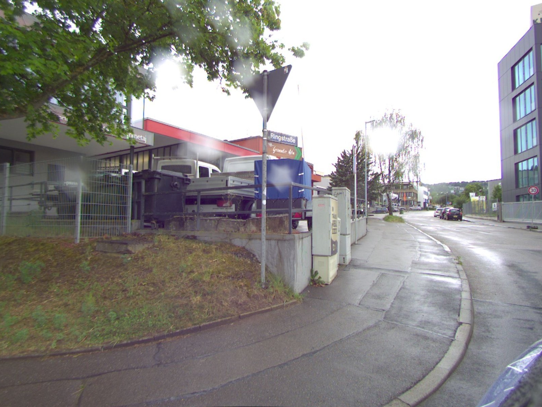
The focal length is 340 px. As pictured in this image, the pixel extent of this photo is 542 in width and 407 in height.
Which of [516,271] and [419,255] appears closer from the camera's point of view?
[516,271]

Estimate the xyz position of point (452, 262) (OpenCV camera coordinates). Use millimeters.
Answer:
(4061, 1276, 7864)

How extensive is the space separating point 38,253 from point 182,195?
9.52 feet

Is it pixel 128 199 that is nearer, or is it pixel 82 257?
pixel 82 257

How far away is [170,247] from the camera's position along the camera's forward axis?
5.37 m

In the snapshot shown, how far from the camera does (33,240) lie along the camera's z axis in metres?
6.11

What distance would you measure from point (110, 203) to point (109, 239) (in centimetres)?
161

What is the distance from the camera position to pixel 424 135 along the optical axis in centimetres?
4196

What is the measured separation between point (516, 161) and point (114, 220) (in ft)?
171

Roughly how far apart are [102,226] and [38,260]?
1.99m

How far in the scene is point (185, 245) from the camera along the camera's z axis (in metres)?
5.44

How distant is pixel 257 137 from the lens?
40680 mm

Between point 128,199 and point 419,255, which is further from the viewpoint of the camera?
point 419,255

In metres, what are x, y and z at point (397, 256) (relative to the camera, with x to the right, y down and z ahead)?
(3.12, 1.26, 8.55)

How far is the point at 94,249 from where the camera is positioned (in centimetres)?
546

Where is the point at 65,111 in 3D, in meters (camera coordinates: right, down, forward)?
(-4.95, -2.12, 7.76)

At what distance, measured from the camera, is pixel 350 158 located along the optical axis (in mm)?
41414

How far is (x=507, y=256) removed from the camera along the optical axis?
10.1m

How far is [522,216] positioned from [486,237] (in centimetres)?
2342

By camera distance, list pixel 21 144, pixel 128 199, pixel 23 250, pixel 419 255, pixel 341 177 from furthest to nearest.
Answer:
pixel 341 177, pixel 21 144, pixel 419 255, pixel 128 199, pixel 23 250

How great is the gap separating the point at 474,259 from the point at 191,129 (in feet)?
71.4

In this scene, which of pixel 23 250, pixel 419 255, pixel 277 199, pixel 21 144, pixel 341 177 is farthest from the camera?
pixel 341 177

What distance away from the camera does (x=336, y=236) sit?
599 cm
